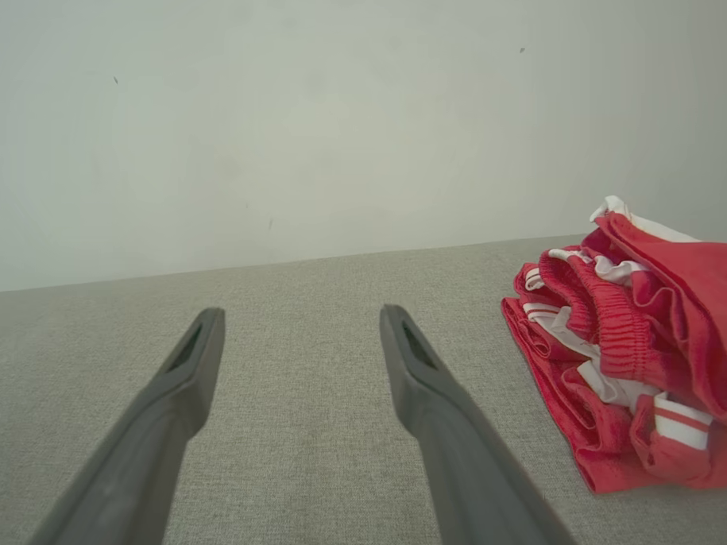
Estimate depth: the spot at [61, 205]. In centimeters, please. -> Estimated at 61.2 centimeters.
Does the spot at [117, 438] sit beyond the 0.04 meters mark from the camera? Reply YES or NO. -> YES.
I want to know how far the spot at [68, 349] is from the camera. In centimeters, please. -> Roughly 31.4 centimeters from the viewpoint.
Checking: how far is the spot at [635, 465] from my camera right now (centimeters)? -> Looks like 19.6 centimeters.
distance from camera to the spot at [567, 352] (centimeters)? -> 26.2 centimeters or so.
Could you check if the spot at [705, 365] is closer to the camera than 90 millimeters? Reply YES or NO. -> NO.
